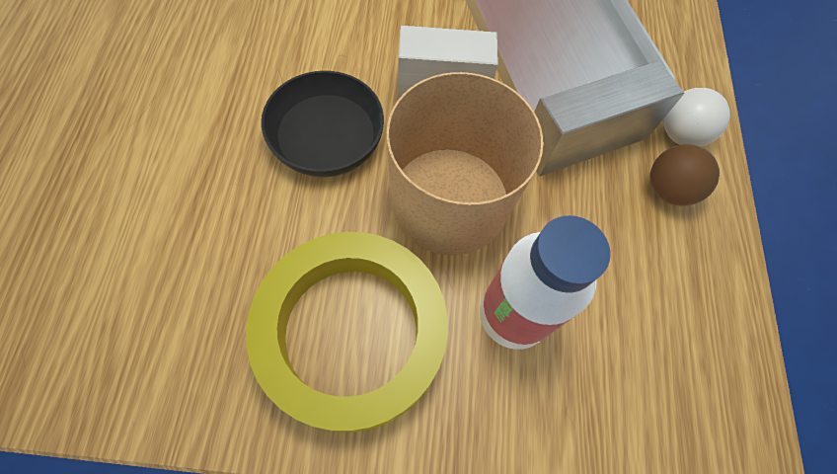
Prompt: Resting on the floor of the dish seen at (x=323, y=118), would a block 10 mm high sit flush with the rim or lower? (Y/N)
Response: Y.

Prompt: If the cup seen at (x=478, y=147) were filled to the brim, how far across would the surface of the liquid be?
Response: 80 mm.

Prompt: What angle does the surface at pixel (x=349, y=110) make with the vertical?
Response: 90 degrees.

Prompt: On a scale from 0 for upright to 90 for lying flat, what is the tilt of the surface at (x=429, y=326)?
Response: 90 degrees.

